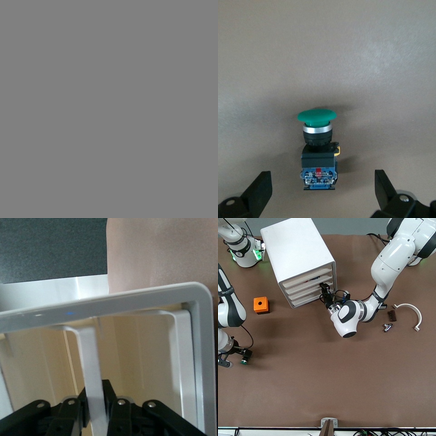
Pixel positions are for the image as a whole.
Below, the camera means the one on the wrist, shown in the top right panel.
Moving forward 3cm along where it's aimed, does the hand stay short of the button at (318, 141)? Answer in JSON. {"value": false}
